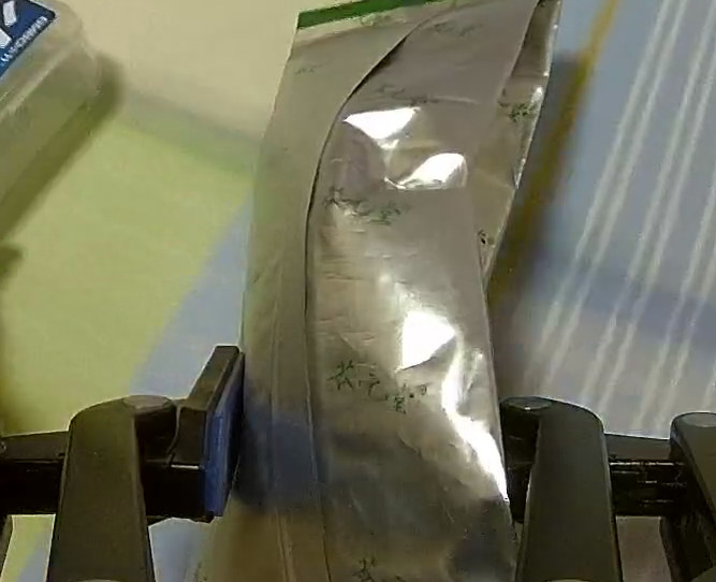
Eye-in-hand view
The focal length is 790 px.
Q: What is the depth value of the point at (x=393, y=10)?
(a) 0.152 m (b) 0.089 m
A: a
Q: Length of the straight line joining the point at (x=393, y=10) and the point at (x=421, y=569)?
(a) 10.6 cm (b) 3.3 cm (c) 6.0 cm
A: a
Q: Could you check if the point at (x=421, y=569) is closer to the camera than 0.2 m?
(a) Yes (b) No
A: a
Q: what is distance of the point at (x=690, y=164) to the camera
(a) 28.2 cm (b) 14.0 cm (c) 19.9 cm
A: c
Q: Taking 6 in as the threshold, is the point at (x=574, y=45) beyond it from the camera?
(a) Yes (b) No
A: a
